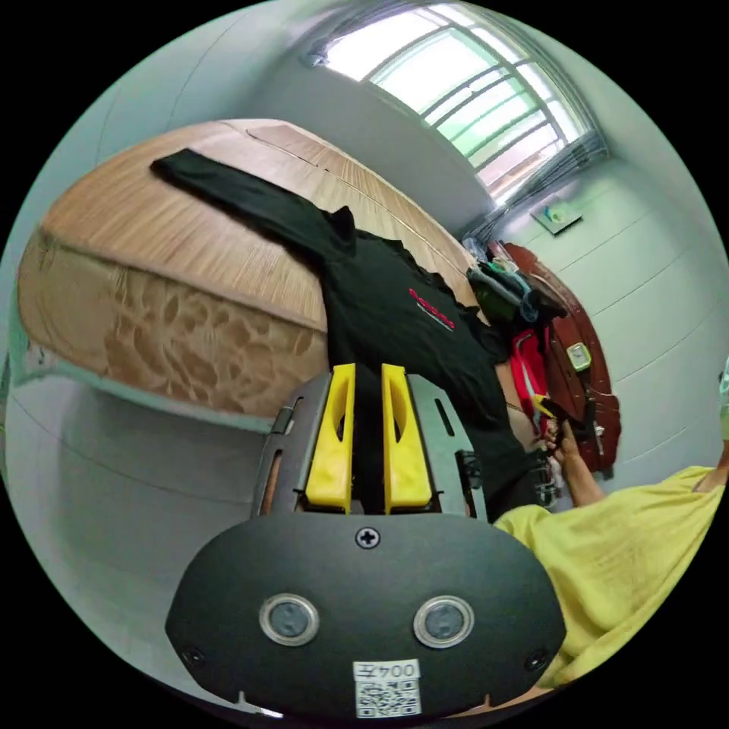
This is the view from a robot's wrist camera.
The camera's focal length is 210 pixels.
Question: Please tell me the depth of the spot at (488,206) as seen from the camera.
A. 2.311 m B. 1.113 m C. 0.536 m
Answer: A.

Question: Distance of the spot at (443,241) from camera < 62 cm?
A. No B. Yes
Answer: A.

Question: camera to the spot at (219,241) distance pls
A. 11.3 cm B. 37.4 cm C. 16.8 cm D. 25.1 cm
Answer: D.

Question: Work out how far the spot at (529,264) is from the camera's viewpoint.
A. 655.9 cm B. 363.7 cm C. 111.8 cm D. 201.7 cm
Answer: D.

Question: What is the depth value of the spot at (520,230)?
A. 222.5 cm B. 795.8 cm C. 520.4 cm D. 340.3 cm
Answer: A.

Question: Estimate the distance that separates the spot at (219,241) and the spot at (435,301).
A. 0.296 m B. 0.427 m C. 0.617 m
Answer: C.

